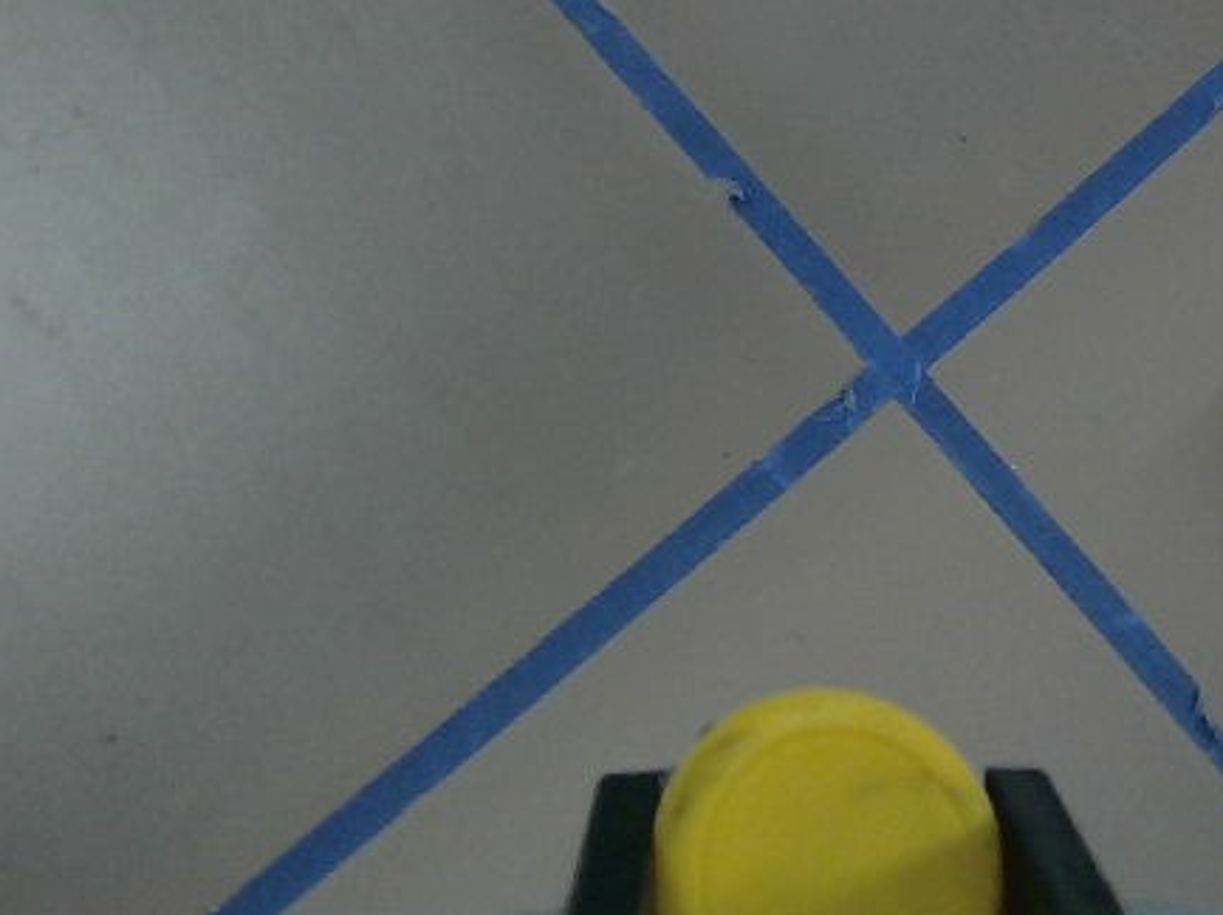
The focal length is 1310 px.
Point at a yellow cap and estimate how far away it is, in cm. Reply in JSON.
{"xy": [826, 845], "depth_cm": 13.9}
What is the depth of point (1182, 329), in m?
0.326
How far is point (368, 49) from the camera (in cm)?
32.3
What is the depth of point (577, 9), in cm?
32.9
